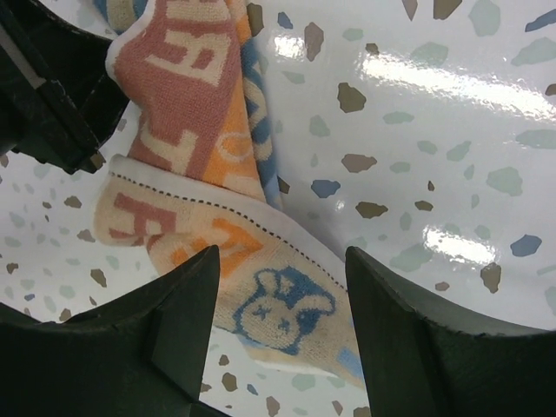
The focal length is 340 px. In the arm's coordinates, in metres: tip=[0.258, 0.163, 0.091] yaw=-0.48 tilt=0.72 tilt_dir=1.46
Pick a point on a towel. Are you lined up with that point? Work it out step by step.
Towel: at (184, 195)
Going straight down, the gripper lands at: (321, 215)
Offset right in the image ≈ -0.071 m
Offset up in the image ≈ 0.019 m
Image right, in the arm's axes = (cos(yaw), sin(yaw)) = (cos(-0.48), sin(-0.48)) = (0.887, -0.462)
Image up, in the arm's axes = (-sin(yaw), cos(yaw)) = (0.462, 0.887)
Move = offset right × image right + offset up × image up = -0.071 × (0.887, -0.462) + 0.019 × (0.462, 0.887) = (-0.054, 0.050) m
Goal = tip + move = (0.258, 0.163) + (-0.054, 0.050) = (0.204, 0.213) m
Distance to move = √((-0.054)² + 0.050²) = 0.074 m
Lined up (within 0.02 m)? 0.074 ≥ 0.02, so no
